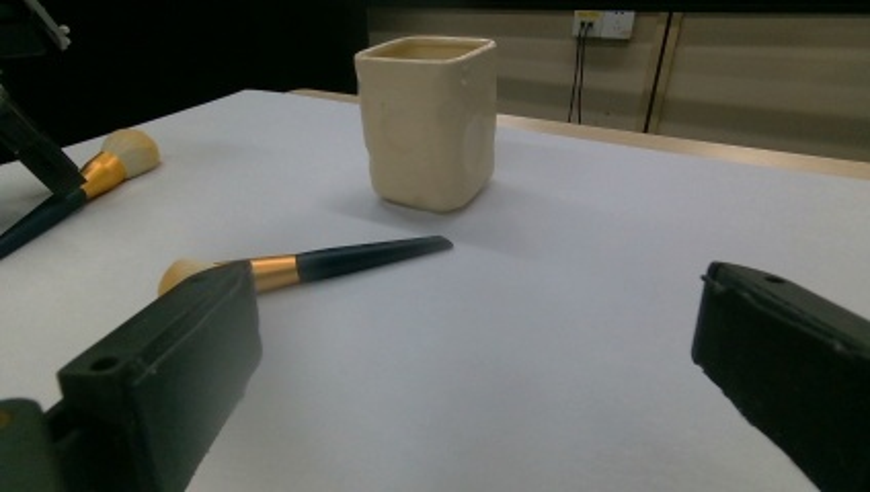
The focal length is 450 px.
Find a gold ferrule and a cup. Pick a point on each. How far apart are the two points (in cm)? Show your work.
Gold ferrule: at (103, 173), depth ≈ 38.4 cm
Cup: at (423, 74), depth ≈ 27.2 cm
Offset across the image ≈ 28.3 cm
Depth offset = 38.4 - 27.2 = 11.2 cm
Distance = sqrt(offset across the image^2 + depth offset^2) = sqrt(28.3^2 + 11.2^2) = 30.4 cm
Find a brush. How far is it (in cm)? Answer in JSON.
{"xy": [282, 271], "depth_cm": 26.2}
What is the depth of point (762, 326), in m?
0.073
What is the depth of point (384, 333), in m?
0.233
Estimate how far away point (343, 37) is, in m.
1.335
